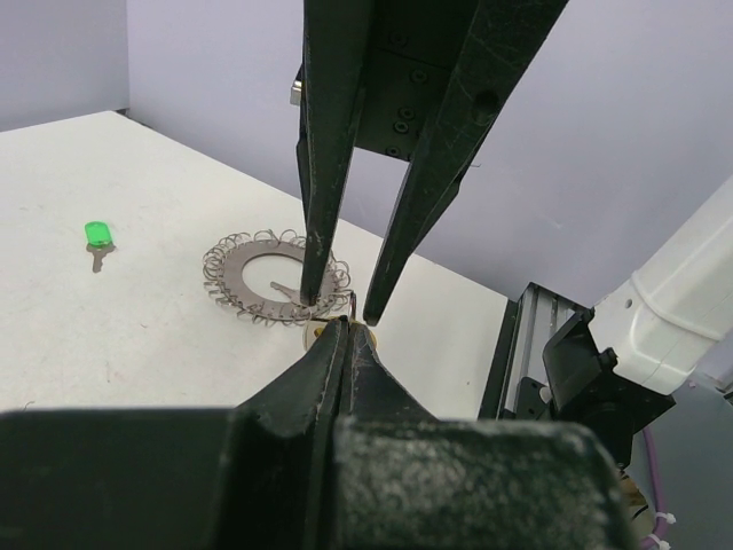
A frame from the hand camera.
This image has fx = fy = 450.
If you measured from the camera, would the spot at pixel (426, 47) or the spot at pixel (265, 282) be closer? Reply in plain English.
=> Between the spot at pixel (426, 47) and the spot at pixel (265, 282), the one more in the foreground is the spot at pixel (426, 47).
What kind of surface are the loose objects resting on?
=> They are resting on a flat, white tabletop.
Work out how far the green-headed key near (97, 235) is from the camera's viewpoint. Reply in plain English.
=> The camera sees the green-headed key near (97, 235) at a depth of 18.9 inches.
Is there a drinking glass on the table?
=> No, there is not.
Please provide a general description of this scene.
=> Dark gripper fingers extend into view from the top and bottom of the image, above a white surface. A key with a bright green head lies to the left, and a flat grey ring edged with wire loops lies near the centre. Pale walls form the background, and a white cylindrical piece of equipment with a black attachment stands at the right.
